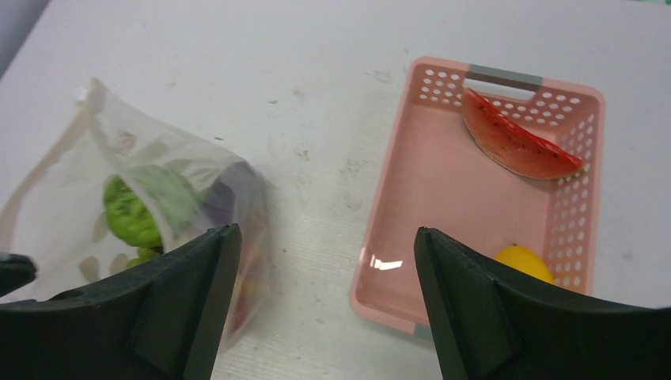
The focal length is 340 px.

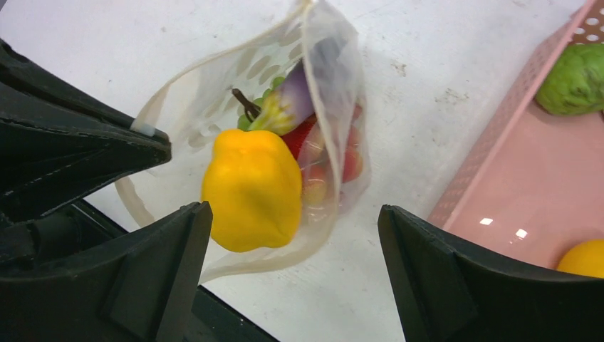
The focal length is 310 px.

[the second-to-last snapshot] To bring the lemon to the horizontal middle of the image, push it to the left.
